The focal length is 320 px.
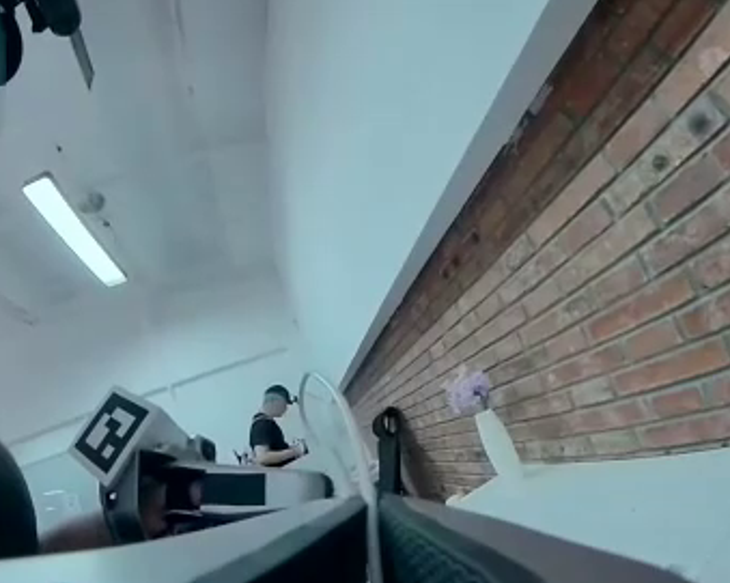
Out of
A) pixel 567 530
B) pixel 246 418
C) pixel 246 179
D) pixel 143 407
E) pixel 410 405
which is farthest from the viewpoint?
pixel 246 418

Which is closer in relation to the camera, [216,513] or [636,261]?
[216,513]

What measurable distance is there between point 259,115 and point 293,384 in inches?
92.84

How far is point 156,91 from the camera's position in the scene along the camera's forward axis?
1633mm

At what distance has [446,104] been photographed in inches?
24.06

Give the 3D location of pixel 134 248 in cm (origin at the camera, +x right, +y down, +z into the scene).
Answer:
(-203.7, -43.5, 257.8)

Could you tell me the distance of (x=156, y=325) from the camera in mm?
3077

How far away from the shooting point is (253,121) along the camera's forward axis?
2.12 metres

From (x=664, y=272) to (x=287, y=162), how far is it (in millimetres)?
1903

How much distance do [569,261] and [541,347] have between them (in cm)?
22.7

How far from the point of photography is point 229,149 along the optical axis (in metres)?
2.22

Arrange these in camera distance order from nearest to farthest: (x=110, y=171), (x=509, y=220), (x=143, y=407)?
(x=143, y=407) < (x=509, y=220) < (x=110, y=171)

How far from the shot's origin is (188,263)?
10.089ft

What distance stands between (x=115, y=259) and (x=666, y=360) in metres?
3.08

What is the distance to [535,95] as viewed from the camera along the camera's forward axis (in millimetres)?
523

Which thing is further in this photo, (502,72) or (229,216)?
(229,216)

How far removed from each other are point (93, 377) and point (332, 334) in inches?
107.98

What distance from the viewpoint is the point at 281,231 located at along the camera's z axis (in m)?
2.70

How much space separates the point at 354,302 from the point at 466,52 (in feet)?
3.56

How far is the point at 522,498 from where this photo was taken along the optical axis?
0.61m

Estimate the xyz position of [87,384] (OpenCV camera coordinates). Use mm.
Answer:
(-2874, 854, 2668)

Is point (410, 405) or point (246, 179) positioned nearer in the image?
point (410, 405)

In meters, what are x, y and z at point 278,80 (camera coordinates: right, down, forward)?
(-0.463, -1.160, 1.635)
